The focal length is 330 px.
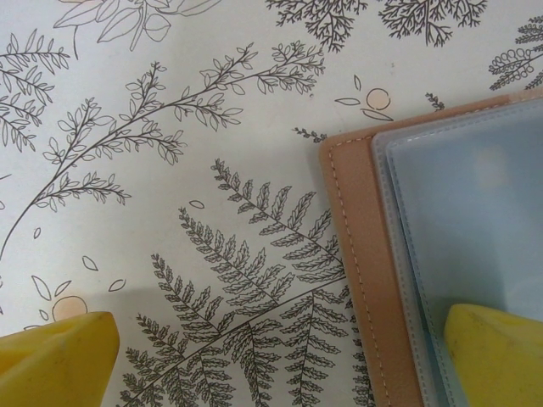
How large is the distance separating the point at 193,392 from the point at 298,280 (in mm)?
51

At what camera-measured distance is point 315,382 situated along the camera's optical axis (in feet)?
0.346

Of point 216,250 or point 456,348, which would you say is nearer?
point 456,348

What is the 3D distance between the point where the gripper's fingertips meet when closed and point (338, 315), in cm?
2.2

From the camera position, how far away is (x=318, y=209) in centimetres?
10.7

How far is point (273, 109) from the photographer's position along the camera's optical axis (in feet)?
0.357

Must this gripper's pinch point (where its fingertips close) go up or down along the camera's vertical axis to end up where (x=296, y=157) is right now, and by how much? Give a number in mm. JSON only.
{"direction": "up", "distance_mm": 50}

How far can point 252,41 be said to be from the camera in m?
0.110

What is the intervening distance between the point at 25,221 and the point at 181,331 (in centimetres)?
6.7

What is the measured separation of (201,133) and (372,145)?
5.6 cm

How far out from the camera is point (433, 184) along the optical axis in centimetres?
9.7

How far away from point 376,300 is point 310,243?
27mm

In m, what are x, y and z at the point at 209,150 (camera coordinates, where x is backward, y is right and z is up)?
(-0.110, -0.021, 0.018)

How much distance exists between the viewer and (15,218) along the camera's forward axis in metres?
0.116

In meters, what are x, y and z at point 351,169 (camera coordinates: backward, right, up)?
(-0.101, 0.024, 0.011)

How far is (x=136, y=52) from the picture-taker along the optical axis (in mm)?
113

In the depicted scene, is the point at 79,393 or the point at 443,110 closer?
the point at 79,393

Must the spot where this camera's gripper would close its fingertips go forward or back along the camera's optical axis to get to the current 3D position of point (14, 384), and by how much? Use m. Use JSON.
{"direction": "back", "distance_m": 0.033}

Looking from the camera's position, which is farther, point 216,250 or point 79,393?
point 216,250

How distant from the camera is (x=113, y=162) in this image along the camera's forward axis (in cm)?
11.3

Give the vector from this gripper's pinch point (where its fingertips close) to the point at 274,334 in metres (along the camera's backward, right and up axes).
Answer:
(-0.013, -0.002, -0.008)

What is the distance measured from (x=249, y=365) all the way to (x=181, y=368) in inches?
0.90

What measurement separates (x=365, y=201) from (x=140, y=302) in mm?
81

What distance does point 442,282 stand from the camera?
0.322 ft

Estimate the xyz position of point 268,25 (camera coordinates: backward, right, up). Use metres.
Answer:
(-0.110, -0.002, 0.060)
